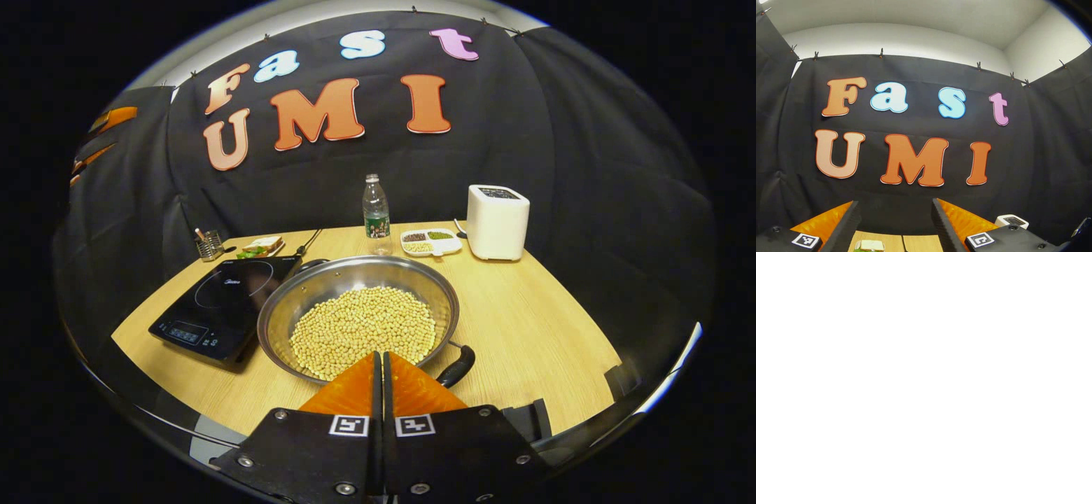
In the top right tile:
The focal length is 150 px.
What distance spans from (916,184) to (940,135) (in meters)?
0.330

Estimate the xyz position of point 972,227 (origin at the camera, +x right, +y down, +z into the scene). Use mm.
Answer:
(42, 83, 85)

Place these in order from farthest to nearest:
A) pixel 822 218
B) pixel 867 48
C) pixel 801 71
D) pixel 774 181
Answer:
pixel 867 48 → pixel 801 71 → pixel 774 181 → pixel 822 218

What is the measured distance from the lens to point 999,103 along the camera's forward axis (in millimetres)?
951

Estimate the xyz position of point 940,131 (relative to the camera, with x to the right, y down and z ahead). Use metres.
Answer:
(0.091, 0.035, 0.848)

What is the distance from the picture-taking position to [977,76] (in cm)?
101.4

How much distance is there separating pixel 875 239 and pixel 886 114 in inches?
31.66

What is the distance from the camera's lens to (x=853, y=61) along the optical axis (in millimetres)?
928

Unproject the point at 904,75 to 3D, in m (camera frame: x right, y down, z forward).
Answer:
(-0.114, -0.379, 0.940)

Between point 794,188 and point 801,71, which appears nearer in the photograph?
point 794,188

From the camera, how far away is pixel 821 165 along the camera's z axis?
677mm

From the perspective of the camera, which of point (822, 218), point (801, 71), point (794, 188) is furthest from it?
point (801, 71)

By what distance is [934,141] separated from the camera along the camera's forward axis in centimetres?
82.4

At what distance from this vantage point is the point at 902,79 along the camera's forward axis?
0.926 m

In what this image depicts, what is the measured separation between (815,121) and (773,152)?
36.0 centimetres

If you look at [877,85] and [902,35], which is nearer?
[877,85]

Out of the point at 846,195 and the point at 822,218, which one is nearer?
the point at 822,218

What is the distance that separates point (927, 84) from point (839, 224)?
94.1 cm

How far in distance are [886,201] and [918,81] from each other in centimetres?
84.0

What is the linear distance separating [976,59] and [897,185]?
219.0 centimetres

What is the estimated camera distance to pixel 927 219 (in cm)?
73.5

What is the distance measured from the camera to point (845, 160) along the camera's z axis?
0.717 m

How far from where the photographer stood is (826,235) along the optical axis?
6.0cm
